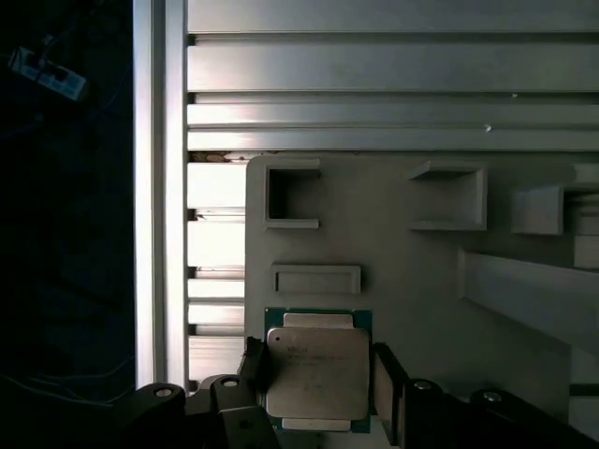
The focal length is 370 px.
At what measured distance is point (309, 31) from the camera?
24.9 centimetres

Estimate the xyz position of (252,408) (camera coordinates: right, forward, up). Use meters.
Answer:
(-0.012, 0.097, -0.046)

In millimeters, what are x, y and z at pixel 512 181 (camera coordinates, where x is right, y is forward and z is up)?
(142, 244, 33)

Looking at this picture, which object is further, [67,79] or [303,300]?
[67,79]

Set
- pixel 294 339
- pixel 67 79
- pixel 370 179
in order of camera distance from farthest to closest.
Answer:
pixel 67 79 → pixel 370 179 → pixel 294 339

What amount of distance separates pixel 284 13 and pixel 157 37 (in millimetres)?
88

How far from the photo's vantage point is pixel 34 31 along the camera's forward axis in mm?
1095

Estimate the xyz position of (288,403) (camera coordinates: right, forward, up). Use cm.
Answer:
(-0.4, 15.2, -7.1)

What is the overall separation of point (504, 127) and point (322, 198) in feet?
0.44

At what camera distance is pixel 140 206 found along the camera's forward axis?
0.835 ft

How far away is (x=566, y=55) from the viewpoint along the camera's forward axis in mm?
245

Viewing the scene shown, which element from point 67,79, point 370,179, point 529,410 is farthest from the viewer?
point 67,79

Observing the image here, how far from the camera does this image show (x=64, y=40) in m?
1.09

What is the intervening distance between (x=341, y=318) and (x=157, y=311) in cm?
15.1

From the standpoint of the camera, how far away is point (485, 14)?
0.25 m

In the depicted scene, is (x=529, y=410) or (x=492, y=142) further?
(x=492, y=142)

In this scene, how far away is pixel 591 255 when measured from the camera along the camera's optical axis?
0.816 feet

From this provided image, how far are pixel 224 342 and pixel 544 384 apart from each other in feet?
0.72

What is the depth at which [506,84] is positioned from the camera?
0.25 metres

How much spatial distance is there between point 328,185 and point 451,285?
10.5cm

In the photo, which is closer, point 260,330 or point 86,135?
point 260,330

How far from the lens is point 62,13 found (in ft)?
3.60

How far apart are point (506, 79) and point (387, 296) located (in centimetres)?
16.6
